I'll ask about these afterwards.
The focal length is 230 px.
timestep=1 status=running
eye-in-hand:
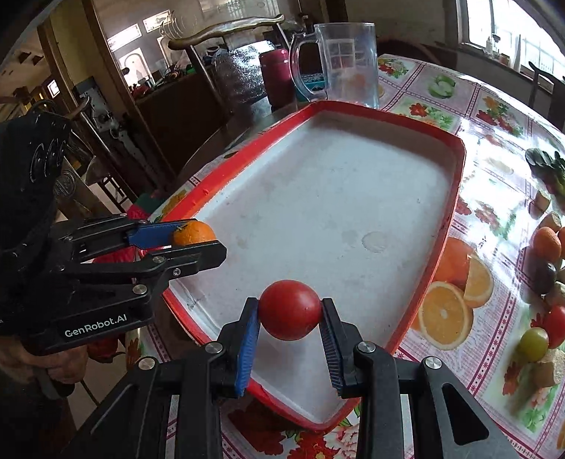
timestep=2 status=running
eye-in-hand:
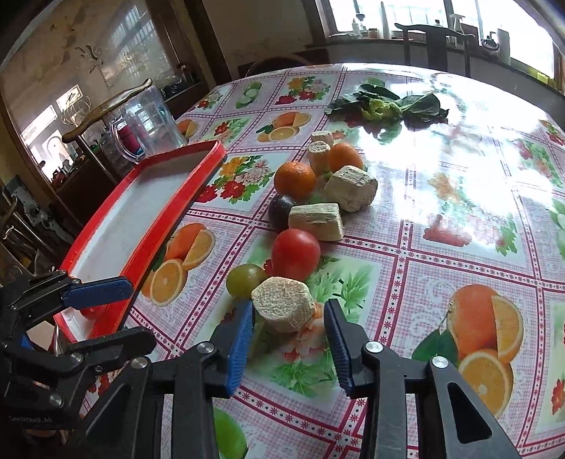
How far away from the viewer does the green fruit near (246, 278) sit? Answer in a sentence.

From where the picture was taken, the green fruit near (246, 278) is about 13.5 cm away.

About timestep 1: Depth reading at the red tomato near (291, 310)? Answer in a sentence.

The distance from the camera to the red tomato near (291, 310) comes out to 10.2 cm.

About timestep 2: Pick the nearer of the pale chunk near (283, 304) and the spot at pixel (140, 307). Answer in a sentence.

Between the pale chunk near (283, 304) and the spot at pixel (140, 307), the one that comes first in depth is the pale chunk near (283, 304).

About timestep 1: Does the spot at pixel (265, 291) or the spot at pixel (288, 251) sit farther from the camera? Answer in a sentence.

Ranking the spot at pixel (265, 291) and the spot at pixel (288, 251) by depth, the farther comes out as the spot at pixel (288, 251).

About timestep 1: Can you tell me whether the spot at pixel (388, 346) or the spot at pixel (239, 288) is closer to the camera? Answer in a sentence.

Between the spot at pixel (388, 346) and the spot at pixel (239, 288), the one more in the foreground is the spot at pixel (388, 346).

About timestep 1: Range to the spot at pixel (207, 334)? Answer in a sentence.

Along the camera's viewing axis, the spot at pixel (207, 334) is 14.1 cm out.

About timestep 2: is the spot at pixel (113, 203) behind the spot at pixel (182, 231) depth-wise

Yes.

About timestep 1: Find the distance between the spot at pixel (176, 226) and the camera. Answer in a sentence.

Looking through the camera, the spot at pixel (176, 226) is about 15.9 cm away.

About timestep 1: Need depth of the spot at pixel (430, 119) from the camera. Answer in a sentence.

The range from the camera to the spot at pixel (430, 119) is 26.6 cm.

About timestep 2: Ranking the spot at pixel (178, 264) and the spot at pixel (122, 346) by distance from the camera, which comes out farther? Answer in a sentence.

Of the pair the spot at pixel (178, 264) and the spot at pixel (122, 346), the one farther out is the spot at pixel (178, 264).

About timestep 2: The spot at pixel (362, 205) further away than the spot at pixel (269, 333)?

Yes.

